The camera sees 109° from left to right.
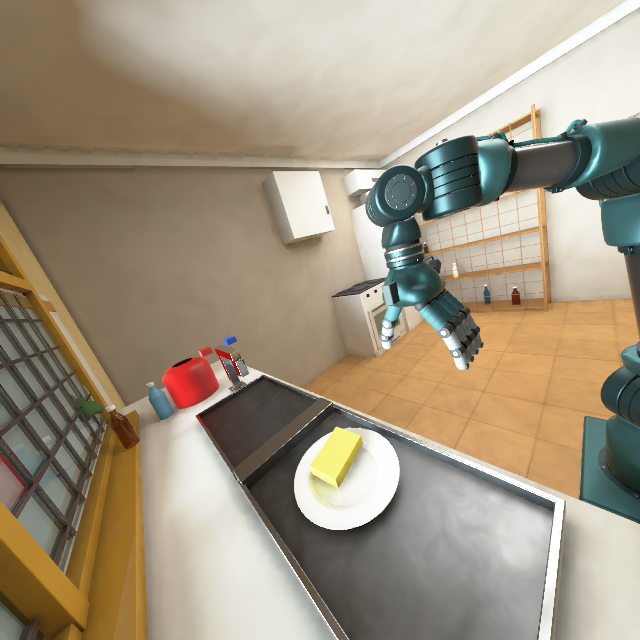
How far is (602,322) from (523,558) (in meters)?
3.24

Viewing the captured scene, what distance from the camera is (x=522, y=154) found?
0.31 metres

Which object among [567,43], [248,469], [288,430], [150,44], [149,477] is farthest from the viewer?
[567,43]

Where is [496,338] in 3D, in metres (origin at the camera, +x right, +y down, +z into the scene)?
(2.033, 0.213, 2.615)

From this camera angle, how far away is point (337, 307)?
322.6cm

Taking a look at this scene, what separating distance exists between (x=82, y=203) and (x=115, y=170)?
14.54 inches

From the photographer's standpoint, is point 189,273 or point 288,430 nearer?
point 288,430

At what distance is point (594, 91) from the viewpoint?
222.3 centimetres

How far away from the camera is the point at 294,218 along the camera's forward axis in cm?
254.0

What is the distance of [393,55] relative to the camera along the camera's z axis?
1713 millimetres

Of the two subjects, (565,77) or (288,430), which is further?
(565,77)

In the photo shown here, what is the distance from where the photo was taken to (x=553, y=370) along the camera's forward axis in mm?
1901

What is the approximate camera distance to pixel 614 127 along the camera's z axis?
0.954 feet

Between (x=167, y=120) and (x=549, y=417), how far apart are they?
337.2cm

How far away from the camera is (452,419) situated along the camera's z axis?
1.75 m

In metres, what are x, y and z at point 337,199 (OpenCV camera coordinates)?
(0.257, -1.769, 3.332)

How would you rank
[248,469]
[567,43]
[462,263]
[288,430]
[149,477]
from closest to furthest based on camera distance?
[248,469] → [288,430] → [149,477] → [567,43] → [462,263]

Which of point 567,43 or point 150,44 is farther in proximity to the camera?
point 567,43

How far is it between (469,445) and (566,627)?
1481 mm

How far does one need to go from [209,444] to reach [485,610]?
84.8 centimetres

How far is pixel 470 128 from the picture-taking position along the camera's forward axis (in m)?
2.95

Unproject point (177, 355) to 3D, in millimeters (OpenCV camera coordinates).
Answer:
(-1293, 322, 2060)

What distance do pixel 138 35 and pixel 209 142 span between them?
0.95 metres
